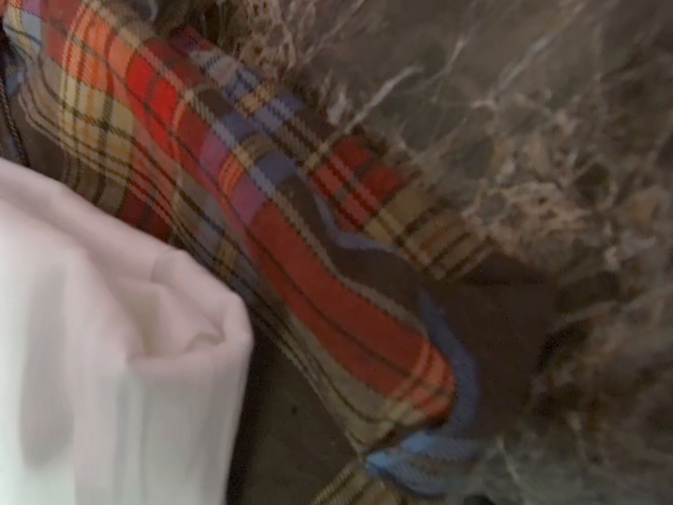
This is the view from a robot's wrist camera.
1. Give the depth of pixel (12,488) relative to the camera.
approximately 0.11 metres
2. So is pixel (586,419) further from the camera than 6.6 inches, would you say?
nope
